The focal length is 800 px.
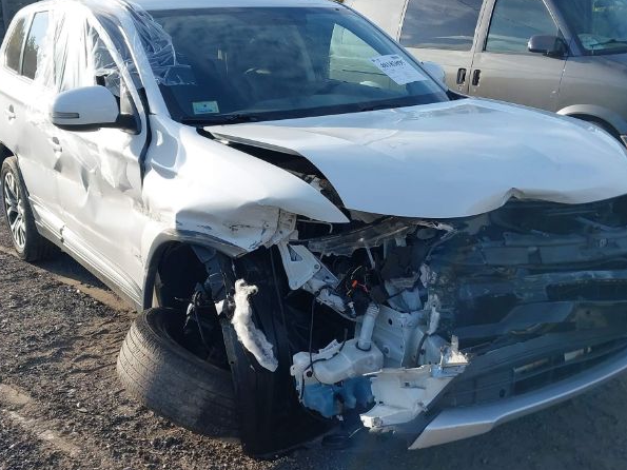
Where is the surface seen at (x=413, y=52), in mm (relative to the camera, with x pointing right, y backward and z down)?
(1047, -8380, -1911)

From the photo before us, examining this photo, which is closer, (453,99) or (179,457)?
(179,457)

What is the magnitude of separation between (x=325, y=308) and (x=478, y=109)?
155 centimetres

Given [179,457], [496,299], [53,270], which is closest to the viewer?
[496,299]

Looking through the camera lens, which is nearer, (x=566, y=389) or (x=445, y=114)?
(x=566, y=389)

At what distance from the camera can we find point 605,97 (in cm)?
705

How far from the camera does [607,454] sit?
341cm

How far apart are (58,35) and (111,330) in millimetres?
1833

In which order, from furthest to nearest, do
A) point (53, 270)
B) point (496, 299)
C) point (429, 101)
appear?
point (53, 270) → point (429, 101) → point (496, 299)

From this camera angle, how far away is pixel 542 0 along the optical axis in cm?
760

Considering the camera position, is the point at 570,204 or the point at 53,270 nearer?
the point at 570,204

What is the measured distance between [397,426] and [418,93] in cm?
220

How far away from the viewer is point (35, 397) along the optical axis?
402 centimetres

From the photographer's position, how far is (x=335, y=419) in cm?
307

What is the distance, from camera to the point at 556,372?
305 cm

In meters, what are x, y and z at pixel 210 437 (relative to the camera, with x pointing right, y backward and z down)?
(-0.42, -3.24, 0.82)

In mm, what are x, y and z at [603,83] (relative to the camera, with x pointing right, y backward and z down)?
(2555, -7068, -1333)

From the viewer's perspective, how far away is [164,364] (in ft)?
10.8

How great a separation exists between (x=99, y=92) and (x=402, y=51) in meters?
2.02

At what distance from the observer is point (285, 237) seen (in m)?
2.97

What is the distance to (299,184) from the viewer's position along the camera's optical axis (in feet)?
9.47

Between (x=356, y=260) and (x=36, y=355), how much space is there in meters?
2.28

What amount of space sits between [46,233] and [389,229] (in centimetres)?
302
